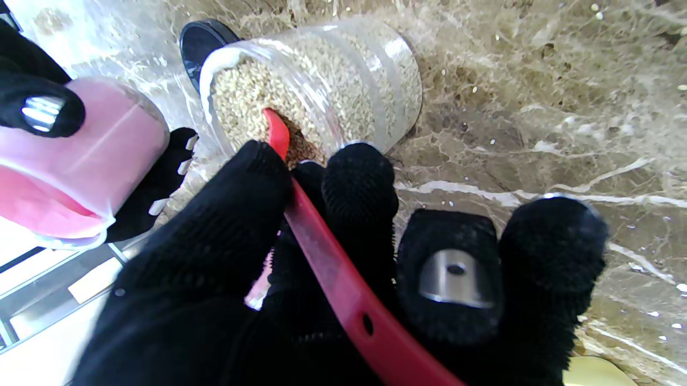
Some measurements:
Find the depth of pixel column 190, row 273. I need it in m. 0.060m
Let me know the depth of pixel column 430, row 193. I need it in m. 0.212m
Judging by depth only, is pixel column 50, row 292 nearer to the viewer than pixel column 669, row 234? No
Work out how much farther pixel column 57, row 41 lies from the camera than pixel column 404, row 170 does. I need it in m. 0.235m
